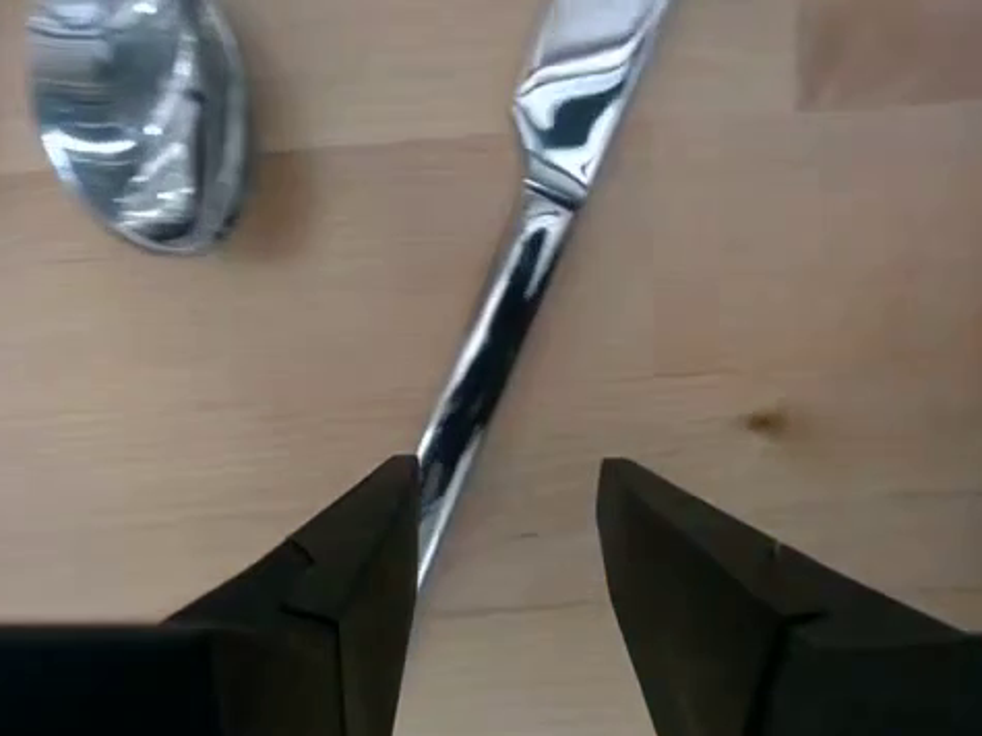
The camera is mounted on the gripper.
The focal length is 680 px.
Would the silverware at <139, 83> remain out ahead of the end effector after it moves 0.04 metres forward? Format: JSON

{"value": false}

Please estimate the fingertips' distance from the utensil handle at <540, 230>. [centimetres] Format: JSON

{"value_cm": 5.0}

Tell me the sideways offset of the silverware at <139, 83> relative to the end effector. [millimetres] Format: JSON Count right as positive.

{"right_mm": -63}

